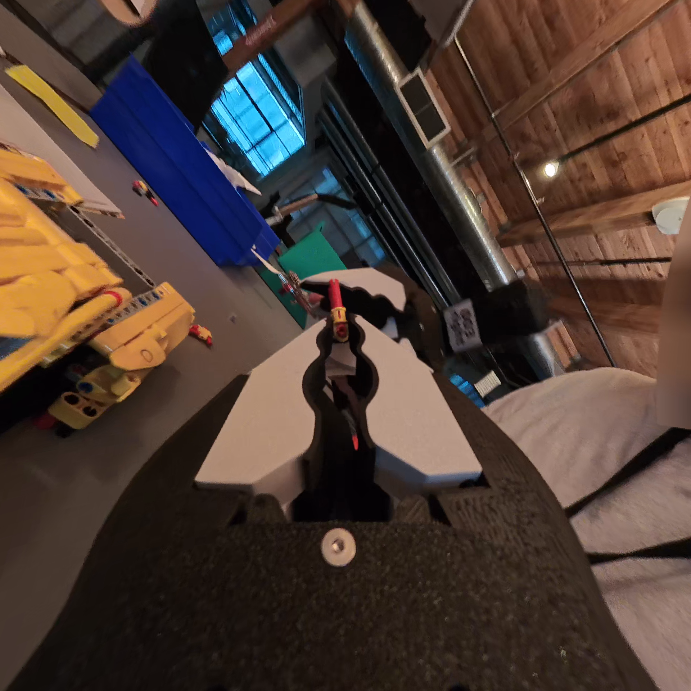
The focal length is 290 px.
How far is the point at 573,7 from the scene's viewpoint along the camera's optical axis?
82.52 inches

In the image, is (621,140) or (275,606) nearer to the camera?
(275,606)

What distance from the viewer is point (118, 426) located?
0.147 metres

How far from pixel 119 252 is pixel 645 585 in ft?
1.333

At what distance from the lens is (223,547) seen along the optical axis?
49mm

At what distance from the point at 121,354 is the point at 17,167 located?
0.333 ft

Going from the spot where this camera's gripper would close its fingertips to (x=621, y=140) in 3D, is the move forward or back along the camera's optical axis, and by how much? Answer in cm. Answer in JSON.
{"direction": "forward", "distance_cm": 221.8}

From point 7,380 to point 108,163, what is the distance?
43.0 centimetres

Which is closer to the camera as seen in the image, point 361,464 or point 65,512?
point 65,512

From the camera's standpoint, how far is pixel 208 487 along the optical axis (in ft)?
0.208

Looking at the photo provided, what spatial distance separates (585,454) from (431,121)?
3851 mm

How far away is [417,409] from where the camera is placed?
82 mm

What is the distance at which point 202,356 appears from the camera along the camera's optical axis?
25.9 centimetres

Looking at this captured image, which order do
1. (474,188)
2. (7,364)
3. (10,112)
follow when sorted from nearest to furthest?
(7,364)
(10,112)
(474,188)

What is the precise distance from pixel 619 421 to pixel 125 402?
1.389 ft

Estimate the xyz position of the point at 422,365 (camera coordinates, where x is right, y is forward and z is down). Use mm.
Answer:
(26, 100, 7)

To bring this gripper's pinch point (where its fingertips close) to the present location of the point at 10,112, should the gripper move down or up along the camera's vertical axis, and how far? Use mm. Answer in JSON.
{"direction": "up", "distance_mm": 181}

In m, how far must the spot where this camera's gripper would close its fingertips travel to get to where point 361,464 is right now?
0.290

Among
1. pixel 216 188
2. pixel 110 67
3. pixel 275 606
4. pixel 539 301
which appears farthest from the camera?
pixel 110 67

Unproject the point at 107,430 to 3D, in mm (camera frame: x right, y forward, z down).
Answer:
(-115, 140, 41)

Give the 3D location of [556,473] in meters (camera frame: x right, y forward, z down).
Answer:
(0.208, 0.286, 0.126)

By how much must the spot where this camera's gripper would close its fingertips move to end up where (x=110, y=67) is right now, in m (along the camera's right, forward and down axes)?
(-0.450, 0.402, -0.517)

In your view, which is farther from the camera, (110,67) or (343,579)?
(110,67)

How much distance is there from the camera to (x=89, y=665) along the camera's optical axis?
0.038 meters

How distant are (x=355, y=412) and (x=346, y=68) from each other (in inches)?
244.06

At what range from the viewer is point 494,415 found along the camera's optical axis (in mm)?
392

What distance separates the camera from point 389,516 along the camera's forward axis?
300 millimetres
